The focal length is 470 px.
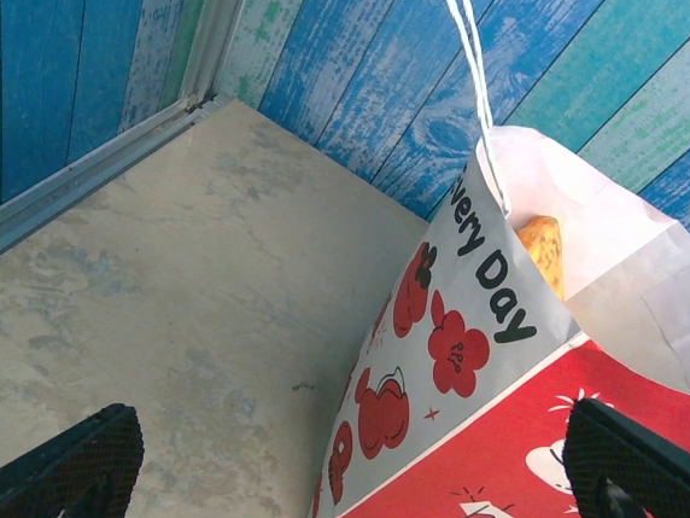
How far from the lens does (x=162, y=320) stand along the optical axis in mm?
389

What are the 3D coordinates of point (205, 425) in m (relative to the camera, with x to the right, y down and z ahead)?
(-0.104, 0.125, 0.351)

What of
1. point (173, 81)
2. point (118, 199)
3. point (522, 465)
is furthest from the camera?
point (173, 81)

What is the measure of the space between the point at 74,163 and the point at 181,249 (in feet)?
0.575

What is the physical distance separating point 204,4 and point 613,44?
1.532 ft

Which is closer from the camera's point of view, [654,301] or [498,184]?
[498,184]

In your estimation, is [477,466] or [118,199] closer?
[477,466]

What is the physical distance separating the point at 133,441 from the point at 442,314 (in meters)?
0.166

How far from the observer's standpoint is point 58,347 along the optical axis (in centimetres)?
34.0

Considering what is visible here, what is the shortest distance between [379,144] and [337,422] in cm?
41.1

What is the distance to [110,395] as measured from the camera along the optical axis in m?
0.335

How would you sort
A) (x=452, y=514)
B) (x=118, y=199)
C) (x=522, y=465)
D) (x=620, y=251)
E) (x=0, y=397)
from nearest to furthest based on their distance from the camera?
(x=522, y=465) < (x=452, y=514) < (x=0, y=397) < (x=620, y=251) < (x=118, y=199)

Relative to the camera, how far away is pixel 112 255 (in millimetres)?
407

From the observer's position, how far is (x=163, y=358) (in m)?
0.370

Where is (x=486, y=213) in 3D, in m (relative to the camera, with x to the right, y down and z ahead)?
(0.065, -0.021, 0.217)

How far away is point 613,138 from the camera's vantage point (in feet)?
1.816

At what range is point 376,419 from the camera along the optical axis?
27.3 cm

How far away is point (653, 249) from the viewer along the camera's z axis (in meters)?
0.321

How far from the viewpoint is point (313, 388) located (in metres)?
0.413

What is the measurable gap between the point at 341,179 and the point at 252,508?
1.388 ft

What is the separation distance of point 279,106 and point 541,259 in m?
0.461

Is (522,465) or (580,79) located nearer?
(522,465)

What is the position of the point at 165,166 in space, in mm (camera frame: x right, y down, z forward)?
(-190, -99, 502)
